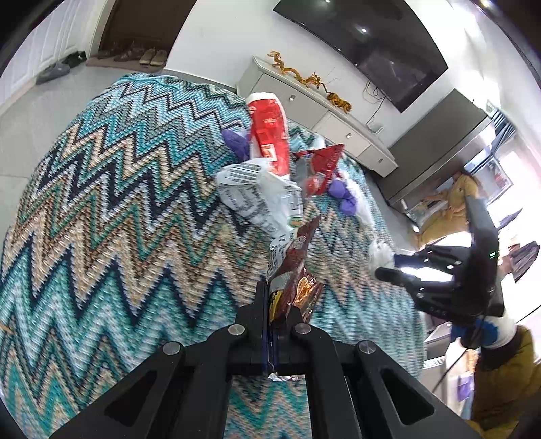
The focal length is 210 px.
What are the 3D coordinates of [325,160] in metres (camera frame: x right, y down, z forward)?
(0.087, -0.110, 0.288)

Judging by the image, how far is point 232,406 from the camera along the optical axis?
11.5 cm

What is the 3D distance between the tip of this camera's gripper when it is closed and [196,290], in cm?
5.6

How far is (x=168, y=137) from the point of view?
20.3cm

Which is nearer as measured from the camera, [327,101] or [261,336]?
[261,336]

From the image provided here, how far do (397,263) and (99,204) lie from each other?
31.9 cm

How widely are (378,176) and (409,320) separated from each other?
2.225 metres

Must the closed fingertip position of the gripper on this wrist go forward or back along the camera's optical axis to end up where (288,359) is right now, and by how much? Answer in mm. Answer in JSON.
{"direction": "back", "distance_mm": 63}

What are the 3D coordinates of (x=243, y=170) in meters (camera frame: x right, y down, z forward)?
(-0.020, -0.054, 0.169)

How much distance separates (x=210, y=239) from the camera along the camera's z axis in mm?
176

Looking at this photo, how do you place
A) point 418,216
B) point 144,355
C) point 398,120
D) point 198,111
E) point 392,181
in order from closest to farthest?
point 144,355
point 198,111
point 398,120
point 392,181
point 418,216

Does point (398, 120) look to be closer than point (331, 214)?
No

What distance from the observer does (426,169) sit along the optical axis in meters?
1.575

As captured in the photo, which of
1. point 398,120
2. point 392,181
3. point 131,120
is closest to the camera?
point 131,120

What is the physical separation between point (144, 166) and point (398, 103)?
2.169 meters

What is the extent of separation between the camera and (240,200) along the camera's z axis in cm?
19.2

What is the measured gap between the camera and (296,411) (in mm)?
133

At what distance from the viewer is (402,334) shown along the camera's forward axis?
26.4 cm

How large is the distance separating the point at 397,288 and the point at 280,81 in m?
1.315

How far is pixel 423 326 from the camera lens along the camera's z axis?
11.96 inches

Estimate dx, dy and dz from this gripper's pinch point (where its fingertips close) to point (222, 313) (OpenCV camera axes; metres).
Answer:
(-0.034, 0.026, 0.019)

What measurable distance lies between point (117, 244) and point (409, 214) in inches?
109.98

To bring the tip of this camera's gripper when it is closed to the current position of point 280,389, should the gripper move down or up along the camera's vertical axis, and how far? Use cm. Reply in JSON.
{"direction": "down", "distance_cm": 9.6}

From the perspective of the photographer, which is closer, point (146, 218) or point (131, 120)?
point (146, 218)

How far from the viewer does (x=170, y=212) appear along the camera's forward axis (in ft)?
0.545

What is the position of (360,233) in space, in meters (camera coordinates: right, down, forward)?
(0.161, -0.002, 0.331)

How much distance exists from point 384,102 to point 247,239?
6.917 ft
